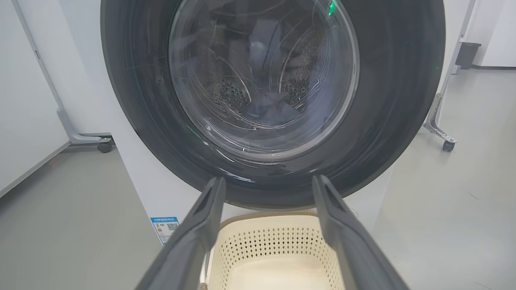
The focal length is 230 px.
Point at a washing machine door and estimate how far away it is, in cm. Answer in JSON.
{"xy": [396, 97], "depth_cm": 30.9}
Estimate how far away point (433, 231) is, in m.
0.695
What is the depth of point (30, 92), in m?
0.725
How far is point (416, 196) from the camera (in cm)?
83.2
